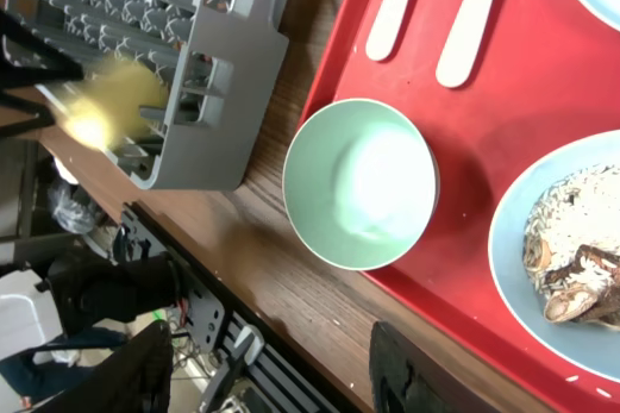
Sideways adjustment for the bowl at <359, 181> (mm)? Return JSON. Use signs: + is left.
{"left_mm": -71}
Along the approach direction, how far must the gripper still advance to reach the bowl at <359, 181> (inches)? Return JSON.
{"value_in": 8.6}
